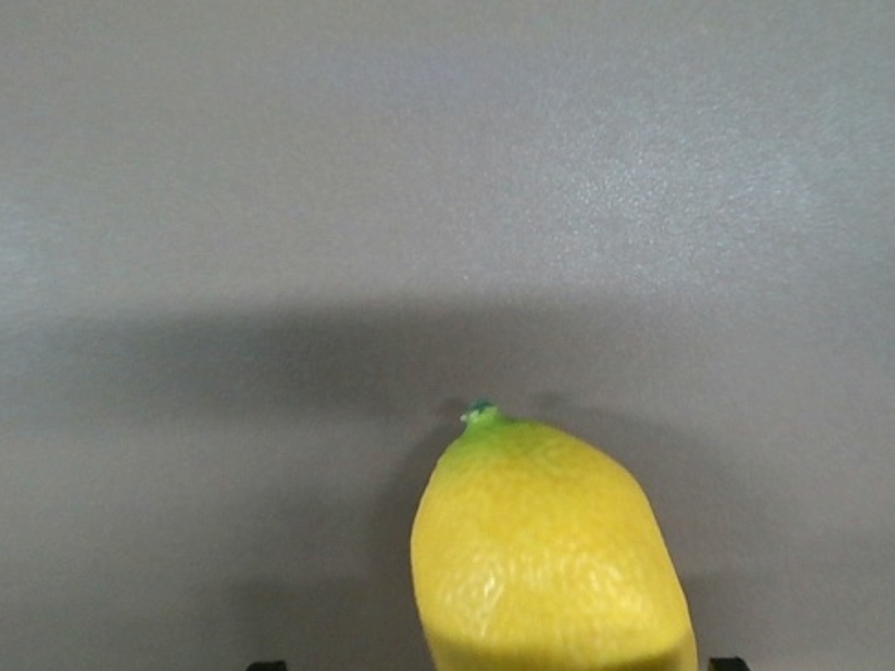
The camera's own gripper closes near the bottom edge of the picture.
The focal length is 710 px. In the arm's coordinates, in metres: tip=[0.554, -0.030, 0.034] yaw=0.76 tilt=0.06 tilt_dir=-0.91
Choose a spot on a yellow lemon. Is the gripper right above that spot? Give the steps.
Yellow lemon: pixel (543, 602)
Where the gripper would land: (500, 669)
Error right in the picture ≈ 0.010 m
Error up in the picture ≈ 0.025 m
Picture right, in the arm's axes = (cos(yaw), sin(yaw)) = (cos(0.76), sin(0.76)) = (0.725, 0.689)
Picture up, in the arm's axes = (-sin(yaw), cos(yaw)) = (-0.689, 0.725)
Move = error right × picture right + error up × picture up = 0.010 × (0.725, 0.689) + 0.025 × (-0.689, 0.725) = (-0.010, 0.025) m
Target = tip + move = (0.554, -0.030) + (-0.010, 0.025) = (0.544, -0.005) m
Distance to move = √((-0.010)² + 0.025²) = 0.027 m
Lined up (within 0.02 m)? 0.027 ≥ 0.02, so no
